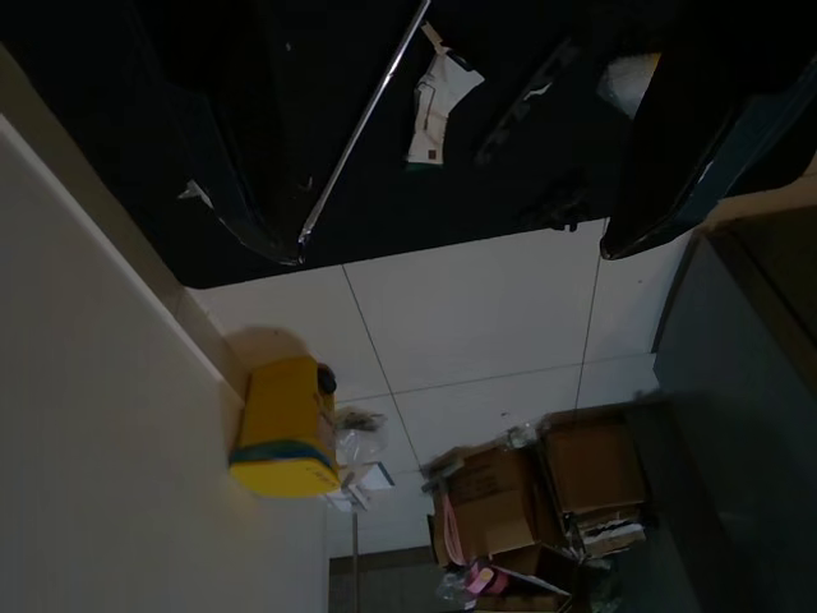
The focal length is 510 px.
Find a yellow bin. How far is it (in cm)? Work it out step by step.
Pixel: (282, 456)
Edge pixels: (241, 429), (332, 425)
Span in pixels = √((332 − 241)² + (429 − 425)²) = 91 px
Real span ≈ 18.2 cm
Distance = focal length × real span / span in pixels = 510 × 18.2 / 91 = 102.0 cm
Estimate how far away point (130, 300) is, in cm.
78.6
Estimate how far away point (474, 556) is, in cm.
133.0
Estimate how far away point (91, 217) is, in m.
0.719
